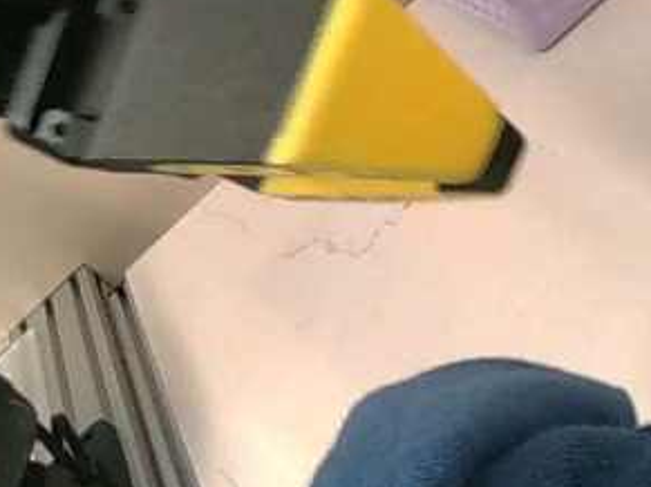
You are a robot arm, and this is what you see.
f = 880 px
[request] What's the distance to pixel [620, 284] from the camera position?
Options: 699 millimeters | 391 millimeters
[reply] 391 millimeters
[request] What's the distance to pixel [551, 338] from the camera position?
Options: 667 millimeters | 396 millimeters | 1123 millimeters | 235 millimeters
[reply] 396 millimeters
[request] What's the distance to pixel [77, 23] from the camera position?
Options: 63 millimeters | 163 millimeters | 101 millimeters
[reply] 163 millimeters
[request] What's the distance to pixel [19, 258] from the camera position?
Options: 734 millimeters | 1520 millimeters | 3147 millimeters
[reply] 734 millimeters
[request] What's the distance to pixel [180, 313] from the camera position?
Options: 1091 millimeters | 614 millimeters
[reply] 614 millimeters
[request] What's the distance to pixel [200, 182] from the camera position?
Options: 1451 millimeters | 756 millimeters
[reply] 756 millimeters
